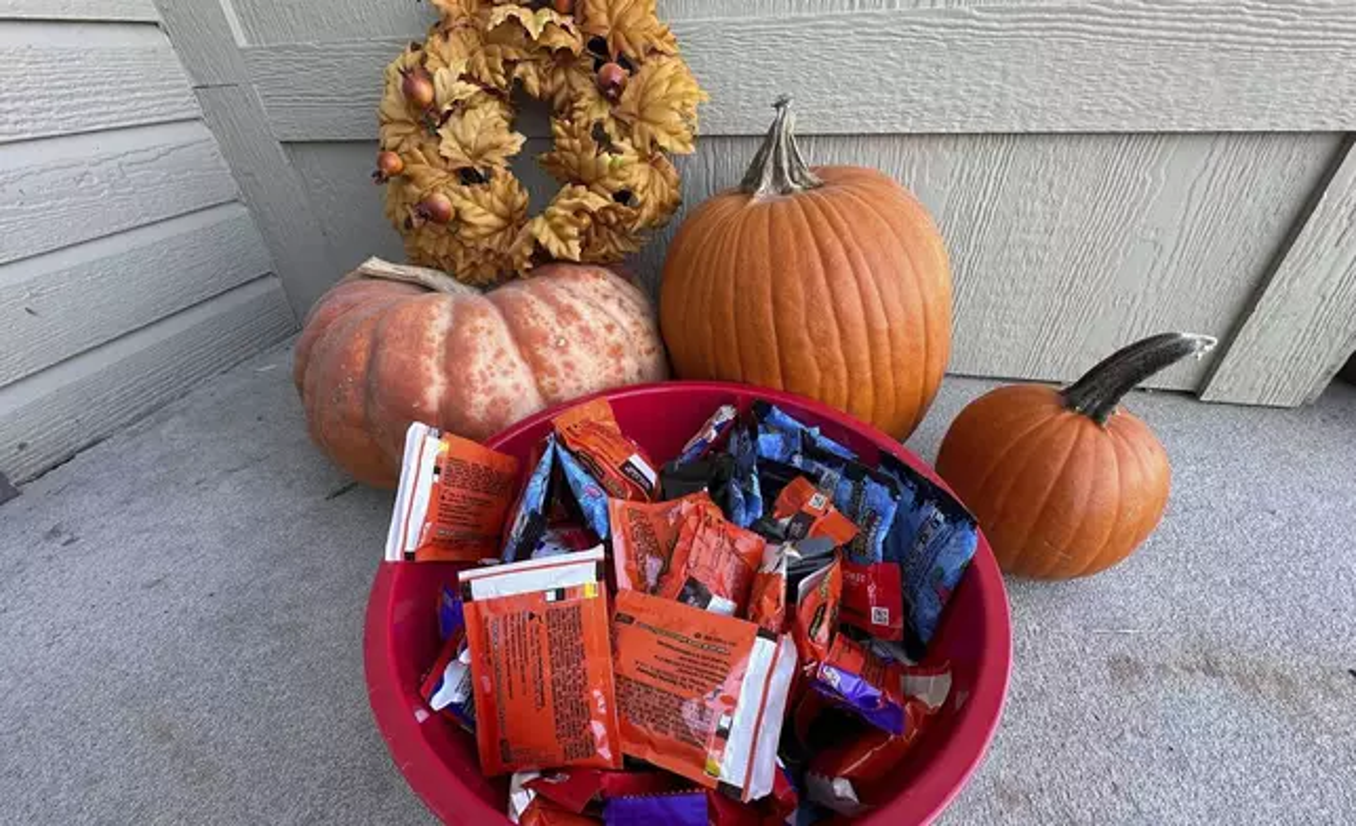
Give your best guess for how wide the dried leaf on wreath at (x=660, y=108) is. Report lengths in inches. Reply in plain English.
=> Around 2.9 inches, I'd say.
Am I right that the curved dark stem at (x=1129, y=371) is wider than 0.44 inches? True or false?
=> true
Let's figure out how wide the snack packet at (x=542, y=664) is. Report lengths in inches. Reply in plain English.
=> Best guess: 2.6 inches.
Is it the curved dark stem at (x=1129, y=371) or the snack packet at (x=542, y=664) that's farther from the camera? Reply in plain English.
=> The curved dark stem lies farther out.
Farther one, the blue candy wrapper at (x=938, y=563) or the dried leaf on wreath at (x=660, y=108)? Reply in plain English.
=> The dried leaf on wreath is the farther one.
